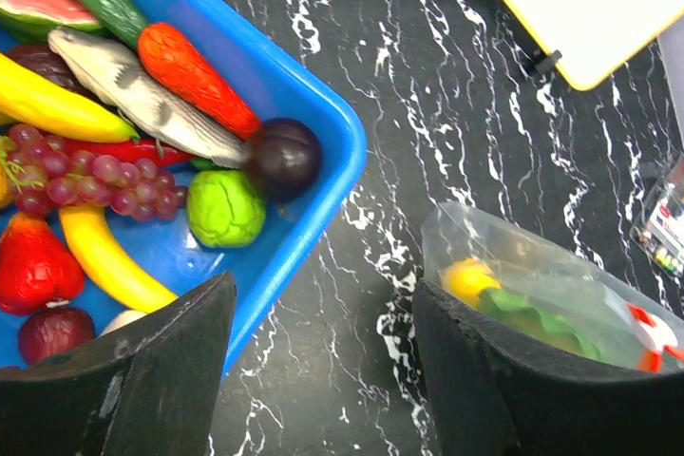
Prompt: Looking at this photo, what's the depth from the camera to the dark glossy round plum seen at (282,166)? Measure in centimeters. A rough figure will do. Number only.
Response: 29

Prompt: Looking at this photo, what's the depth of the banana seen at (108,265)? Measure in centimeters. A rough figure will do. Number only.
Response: 32

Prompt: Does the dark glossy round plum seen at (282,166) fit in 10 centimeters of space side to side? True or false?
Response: True.

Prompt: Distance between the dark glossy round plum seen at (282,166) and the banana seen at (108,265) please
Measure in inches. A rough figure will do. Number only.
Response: 6

